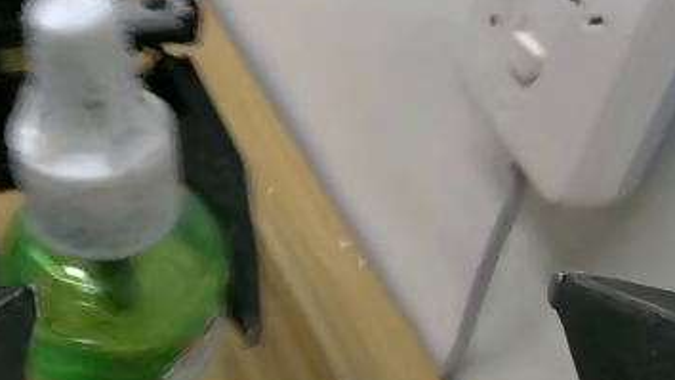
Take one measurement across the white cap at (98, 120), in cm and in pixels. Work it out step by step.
Physical size ≈ 2.9 cm
Edge pixels: (7, 127), (173, 115)
Size in the image = √((173 - 7)² + (127 - 115)²) = 166 px
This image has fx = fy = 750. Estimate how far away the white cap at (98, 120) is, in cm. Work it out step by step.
Depth = focal length × physical size / size in the image = 750 × 2.9 / 166 = 13.1 cm
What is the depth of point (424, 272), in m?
0.415
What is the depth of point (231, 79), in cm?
56.7
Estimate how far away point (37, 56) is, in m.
0.115
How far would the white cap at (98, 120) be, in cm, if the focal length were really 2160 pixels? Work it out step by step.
Depth = focal length × physical size / size in the image = 2160 × 2.9 / 166 = 37.7 cm
